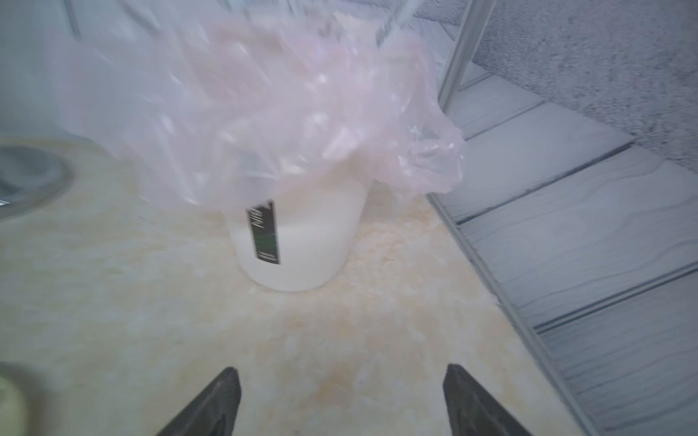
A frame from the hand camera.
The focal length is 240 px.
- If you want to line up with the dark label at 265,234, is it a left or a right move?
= left
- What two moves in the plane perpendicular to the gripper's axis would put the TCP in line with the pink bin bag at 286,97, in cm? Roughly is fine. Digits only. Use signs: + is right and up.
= -3, 9
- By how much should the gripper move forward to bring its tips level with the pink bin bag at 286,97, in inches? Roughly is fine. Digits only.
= 2
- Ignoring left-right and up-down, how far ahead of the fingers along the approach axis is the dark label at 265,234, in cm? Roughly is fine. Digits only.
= 12
